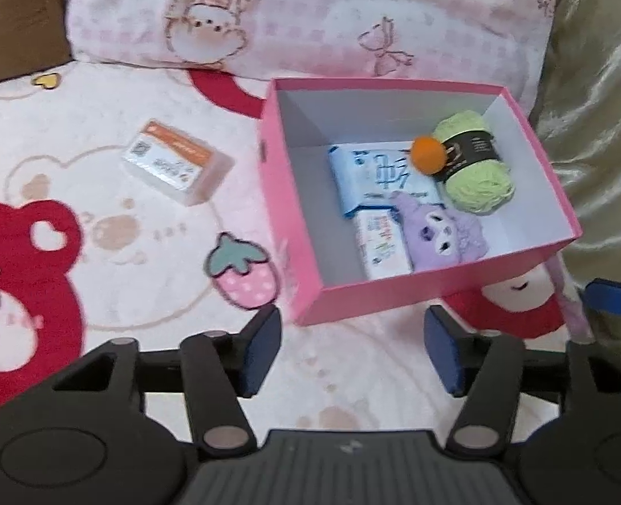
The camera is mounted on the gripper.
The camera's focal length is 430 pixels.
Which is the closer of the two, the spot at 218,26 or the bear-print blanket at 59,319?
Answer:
That would be the bear-print blanket at 59,319.
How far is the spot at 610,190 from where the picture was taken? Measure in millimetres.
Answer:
Somewhere near 624 millimetres.
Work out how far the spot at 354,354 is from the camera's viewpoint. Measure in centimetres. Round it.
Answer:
About 39 centimetres.
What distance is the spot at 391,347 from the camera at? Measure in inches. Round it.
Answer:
16 inches.
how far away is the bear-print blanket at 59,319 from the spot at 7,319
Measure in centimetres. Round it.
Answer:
About 6 centimetres, straight-line.
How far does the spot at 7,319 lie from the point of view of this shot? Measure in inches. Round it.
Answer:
The camera is 13 inches from the spot at 7,319.
